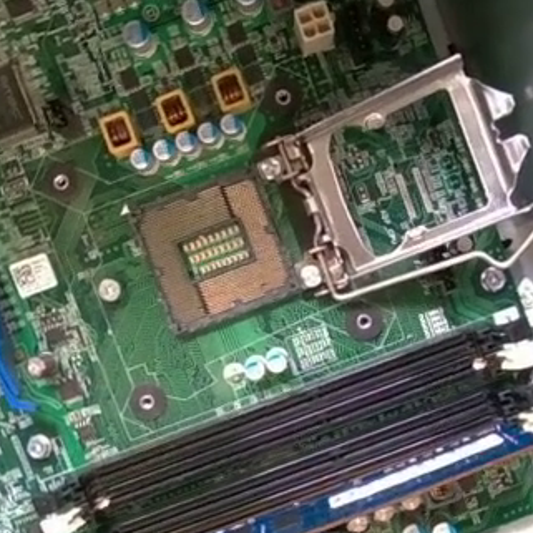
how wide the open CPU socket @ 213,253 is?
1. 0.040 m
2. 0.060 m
1. 0.040 m
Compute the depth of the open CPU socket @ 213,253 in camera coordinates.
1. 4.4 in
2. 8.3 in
2. 8.3 in
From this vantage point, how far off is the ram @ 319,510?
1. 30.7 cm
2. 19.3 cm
2. 19.3 cm
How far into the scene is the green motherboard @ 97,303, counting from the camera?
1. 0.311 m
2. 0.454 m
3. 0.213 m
3. 0.213 m
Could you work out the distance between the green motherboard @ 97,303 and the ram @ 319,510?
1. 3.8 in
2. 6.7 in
1. 3.8 in
